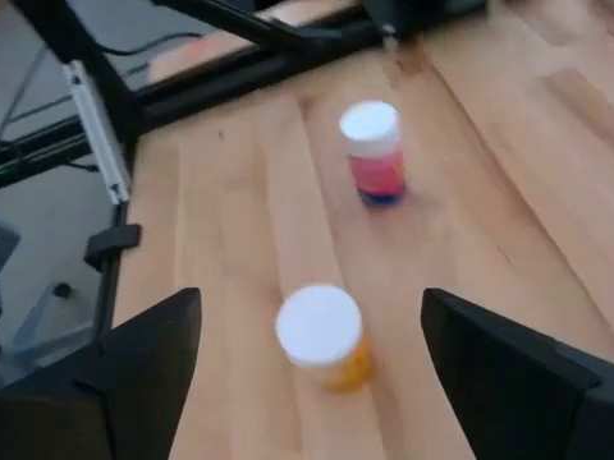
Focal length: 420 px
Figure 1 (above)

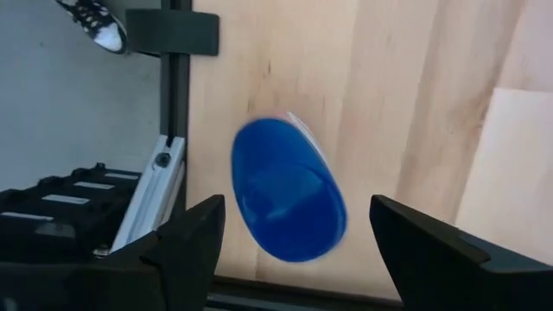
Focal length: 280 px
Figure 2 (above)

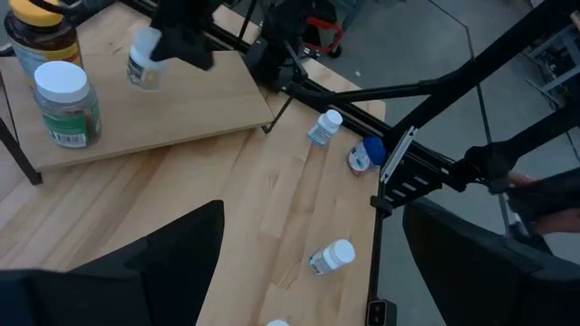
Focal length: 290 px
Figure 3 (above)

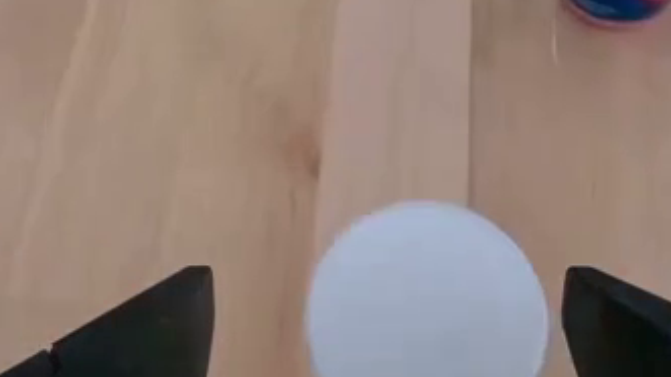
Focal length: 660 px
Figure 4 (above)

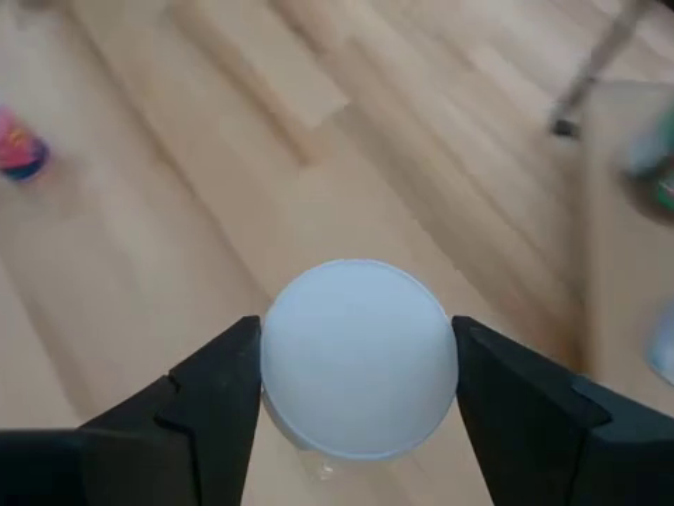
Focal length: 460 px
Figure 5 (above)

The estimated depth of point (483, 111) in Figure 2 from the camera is 17.7 centimetres.
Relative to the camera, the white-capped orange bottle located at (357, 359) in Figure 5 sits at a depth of 9.9 centimetres.
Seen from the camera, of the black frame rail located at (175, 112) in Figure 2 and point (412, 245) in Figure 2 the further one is the black frame rail located at (175, 112) in Figure 2.
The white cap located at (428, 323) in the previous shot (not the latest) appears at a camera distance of 12.1 centimetres.
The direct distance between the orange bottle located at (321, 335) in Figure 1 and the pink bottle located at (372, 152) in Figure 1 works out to 13.3 centimetres.
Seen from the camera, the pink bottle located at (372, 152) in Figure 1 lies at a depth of 28.4 centimetres.
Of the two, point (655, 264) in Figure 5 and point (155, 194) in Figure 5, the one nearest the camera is point (655, 264) in Figure 5.
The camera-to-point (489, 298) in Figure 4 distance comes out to 12.2 centimetres.
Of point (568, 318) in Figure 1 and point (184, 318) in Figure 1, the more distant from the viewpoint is point (568, 318) in Figure 1.
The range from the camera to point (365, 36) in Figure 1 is 45.5 centimetres.
